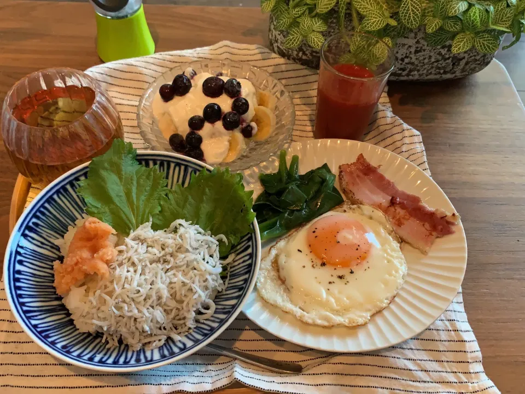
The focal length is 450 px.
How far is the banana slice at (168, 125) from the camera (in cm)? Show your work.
Endpoints: (161, 114), (171, 135)
Actual size ≈ 2.0 cm
Size in pixels = √((171 − 161)² + (135 − 114)²) = 23 px
Depth = focal length × actual size ÷ size in pixels = 450 × 2.0 ÷ 23 = 39.1 cm
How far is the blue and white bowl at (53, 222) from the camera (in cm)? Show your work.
Endpoints: (4, 261), (260, 261)
Actual size ≈ 15.2 cm
Size in pixels = 260 − 4 = 256 px
Depth = focal length × actual size ÷ size in pixels = 450 × 15.2 ÷ 256 = 26.7 cm
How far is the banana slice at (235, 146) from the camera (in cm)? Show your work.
Endpoints: (236, 130), (228, 162)
Actual size ≈ 2.8 cm
Size in pixels = √((236 − 228)² + (162 − 130)²) = 33 px
Depth = focal length × actual size ÷ size in pixels = 450 × 2.8 ÷ 33 = 38.2 cm
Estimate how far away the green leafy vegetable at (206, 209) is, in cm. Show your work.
Endpoints: (167, 193), (250, 230)
Actual size ≈ 6.2 cm
Size in pixels = √((250 − 167)² + (230 − 193)²) = 91 px
Depth = focal length × actual size ÷ size in pixels = 450 × 6.2 ÷ 91 = 30.7 cm
